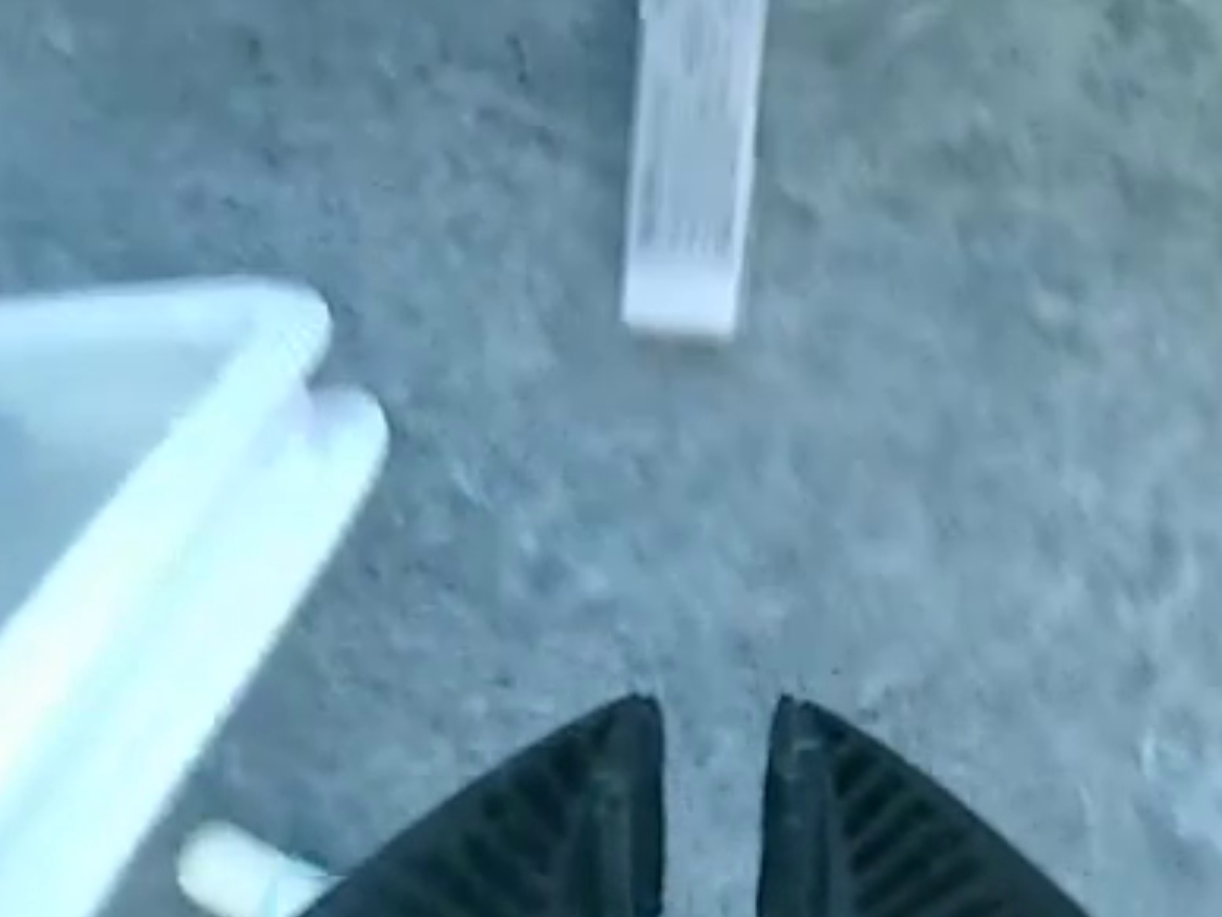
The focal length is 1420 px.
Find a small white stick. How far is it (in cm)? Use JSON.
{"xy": [694, 86], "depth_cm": 19.9}
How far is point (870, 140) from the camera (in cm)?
19.7
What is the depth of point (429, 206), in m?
0.205
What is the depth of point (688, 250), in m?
0.202
